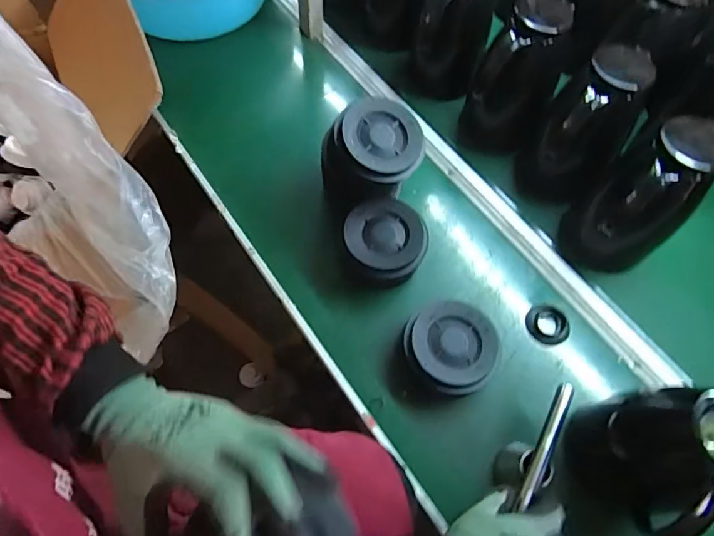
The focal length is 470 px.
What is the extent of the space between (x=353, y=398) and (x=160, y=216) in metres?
0.376

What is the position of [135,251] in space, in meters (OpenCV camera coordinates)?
(-0.311, -0.023, 0.655)

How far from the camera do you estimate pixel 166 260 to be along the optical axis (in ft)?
2.219

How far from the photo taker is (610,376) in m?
0.638

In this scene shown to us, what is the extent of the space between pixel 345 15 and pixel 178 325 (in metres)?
1.117

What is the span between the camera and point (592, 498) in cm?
54.0

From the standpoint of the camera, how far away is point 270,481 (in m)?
0.316

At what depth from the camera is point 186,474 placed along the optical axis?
30.4cm

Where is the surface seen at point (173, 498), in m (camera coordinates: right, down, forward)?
(-0.124, 0.155, 0.315)

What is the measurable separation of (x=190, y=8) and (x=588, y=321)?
2.761 ft

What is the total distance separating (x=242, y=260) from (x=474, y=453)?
3.873ft

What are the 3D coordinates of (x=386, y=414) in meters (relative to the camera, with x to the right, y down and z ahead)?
(0.038, 0.192, 0.609)

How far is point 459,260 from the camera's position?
0.711m

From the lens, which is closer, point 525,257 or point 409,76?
point 525,257

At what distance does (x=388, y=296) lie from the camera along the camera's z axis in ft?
2.237

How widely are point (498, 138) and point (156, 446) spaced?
2.471 feet

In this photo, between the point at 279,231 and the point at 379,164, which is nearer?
the point at 379,164

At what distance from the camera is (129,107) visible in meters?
0.938

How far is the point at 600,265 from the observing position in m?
0.697

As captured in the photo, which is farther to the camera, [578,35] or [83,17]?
[83,17]

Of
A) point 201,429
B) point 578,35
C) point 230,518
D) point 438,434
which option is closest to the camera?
point 230,518

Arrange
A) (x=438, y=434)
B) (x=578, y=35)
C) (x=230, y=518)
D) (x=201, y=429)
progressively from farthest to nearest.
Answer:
(x=578, y=35), (x=438, y=434), (x=201, y=429), (x=230, y=518)

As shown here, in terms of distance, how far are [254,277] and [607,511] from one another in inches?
49.88
